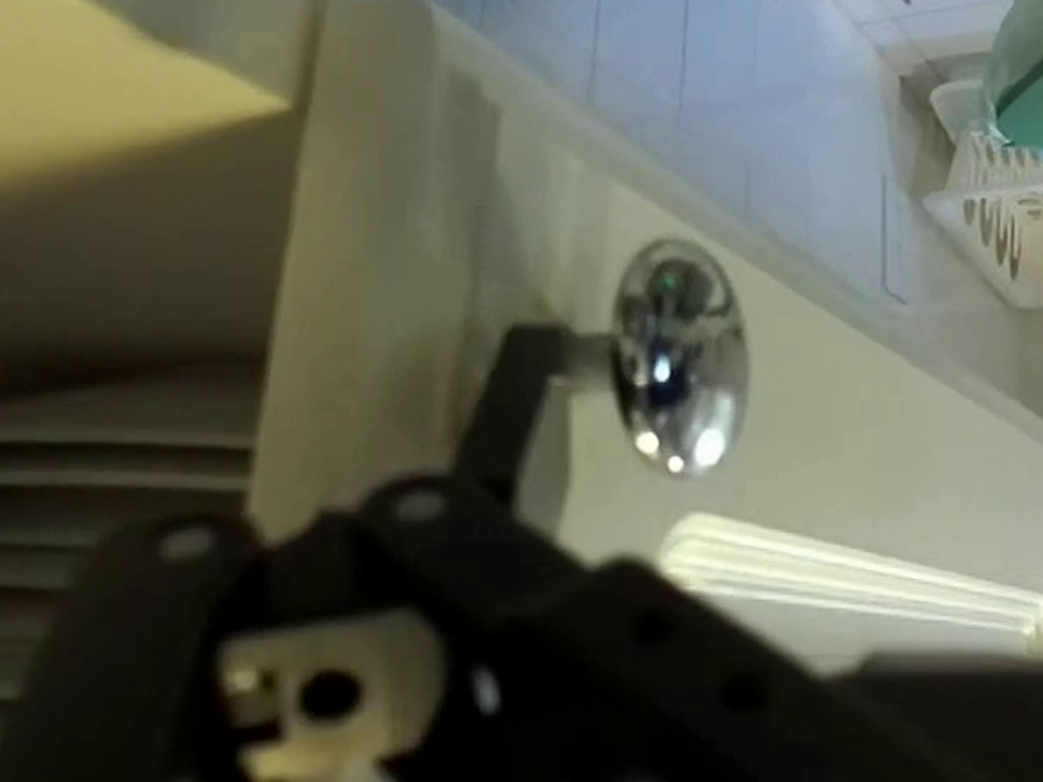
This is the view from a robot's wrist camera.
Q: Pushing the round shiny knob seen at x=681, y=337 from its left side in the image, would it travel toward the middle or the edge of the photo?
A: the edge
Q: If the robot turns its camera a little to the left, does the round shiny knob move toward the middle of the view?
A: no
